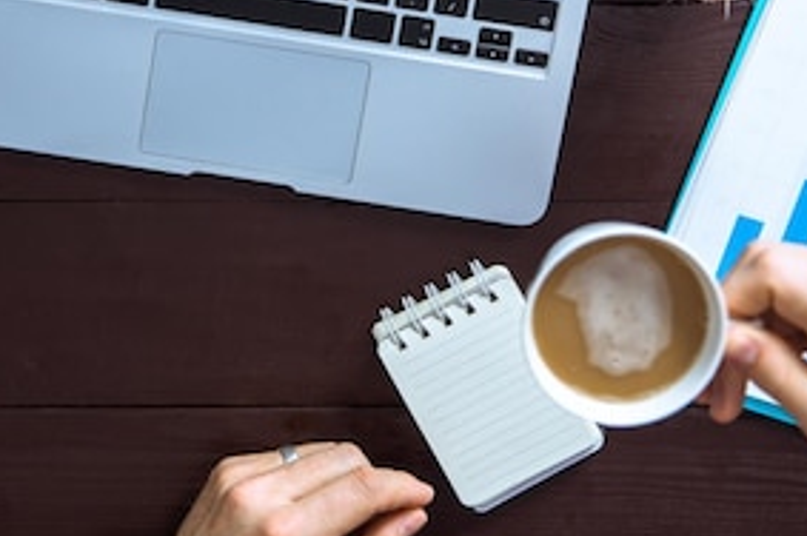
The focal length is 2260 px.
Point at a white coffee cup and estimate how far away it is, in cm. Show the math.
Pixel: (623, 323)
Opposite edges: (563, 238), (682, 409)
Size in the image = √((682 - 563)² + (409 - 238)²) = 208 px
True size ≈ 8.8 cm
Distance = focal length × true size / size in the image = 2260 × 8.8 / 208 = 95.6 cm
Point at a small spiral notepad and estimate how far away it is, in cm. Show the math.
Pixel: (477, 386)
Opposite edges: (426, 286), (531, 486)
Size in the image = √((531 - 426)² + (486 - 286)²) = 226 px
True size ≈ 10.9 cm
Distance = focal length × true size / size in the image = 2260 × 10.9 / 226 = 109.0 cm
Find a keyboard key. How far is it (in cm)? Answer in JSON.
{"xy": [252, 7], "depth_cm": 106.2}
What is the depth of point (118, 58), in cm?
106.5
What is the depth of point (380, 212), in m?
1.099
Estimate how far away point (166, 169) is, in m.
1.083
